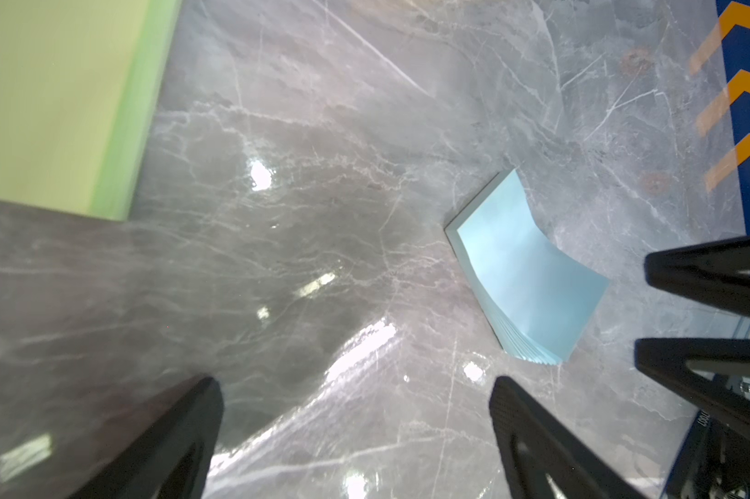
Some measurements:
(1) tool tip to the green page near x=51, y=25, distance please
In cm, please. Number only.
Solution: 11.5
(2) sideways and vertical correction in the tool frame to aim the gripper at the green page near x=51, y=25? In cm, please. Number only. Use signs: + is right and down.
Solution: (-6.6, -9.3)
